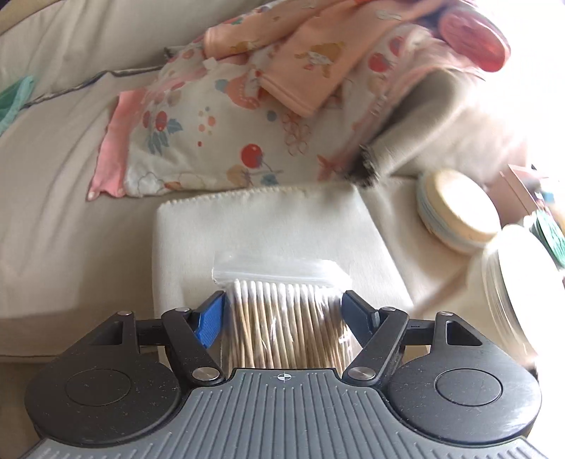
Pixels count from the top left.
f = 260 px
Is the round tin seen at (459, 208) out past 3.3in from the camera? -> yes
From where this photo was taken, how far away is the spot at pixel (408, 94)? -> 8.0in
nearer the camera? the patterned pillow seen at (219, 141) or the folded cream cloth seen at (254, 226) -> the folded cream cloth
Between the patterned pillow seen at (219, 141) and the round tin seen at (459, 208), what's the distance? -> 10.4in
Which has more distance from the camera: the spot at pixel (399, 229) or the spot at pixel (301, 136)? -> the spot at pixel (301, 136)
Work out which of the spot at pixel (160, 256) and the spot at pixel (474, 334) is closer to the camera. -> the spot at pixel (474, 334)
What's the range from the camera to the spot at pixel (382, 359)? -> 2.6in
